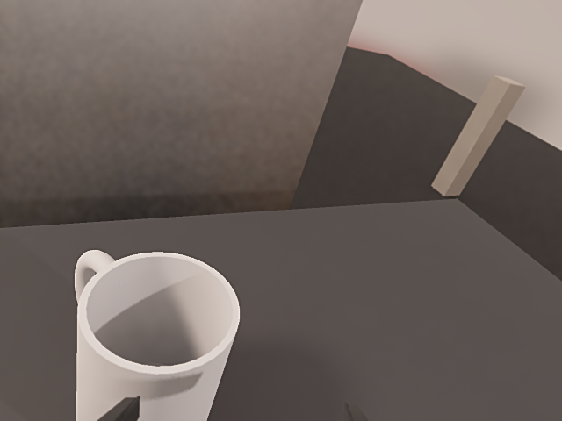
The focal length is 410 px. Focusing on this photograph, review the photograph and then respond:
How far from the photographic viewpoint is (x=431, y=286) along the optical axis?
0.39 meters

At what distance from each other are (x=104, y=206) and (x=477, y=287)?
24.35 inches

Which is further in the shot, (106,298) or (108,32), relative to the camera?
(108,32)

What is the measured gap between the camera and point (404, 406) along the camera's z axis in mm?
270

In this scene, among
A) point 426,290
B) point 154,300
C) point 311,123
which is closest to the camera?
point 154,300

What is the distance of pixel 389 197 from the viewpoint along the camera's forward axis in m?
2.15

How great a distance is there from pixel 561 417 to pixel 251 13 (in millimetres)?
633

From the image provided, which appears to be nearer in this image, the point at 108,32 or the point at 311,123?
the point at 108,32

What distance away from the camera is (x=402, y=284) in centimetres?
37.7

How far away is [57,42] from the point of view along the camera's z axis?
55.5 cm

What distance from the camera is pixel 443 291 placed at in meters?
0.39

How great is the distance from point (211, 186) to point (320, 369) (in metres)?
0.59

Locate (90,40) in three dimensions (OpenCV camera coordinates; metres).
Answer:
(-0.265, -0.237, 0.572)

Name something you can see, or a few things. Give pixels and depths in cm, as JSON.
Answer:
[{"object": "mug", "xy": [151, 331], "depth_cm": 22.5}]

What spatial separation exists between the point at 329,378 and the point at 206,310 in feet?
0.37

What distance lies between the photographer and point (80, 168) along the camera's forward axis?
26.66 inches

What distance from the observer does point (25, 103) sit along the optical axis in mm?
582

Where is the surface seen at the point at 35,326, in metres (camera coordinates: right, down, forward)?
(-0.146, 0.069, 0.244)
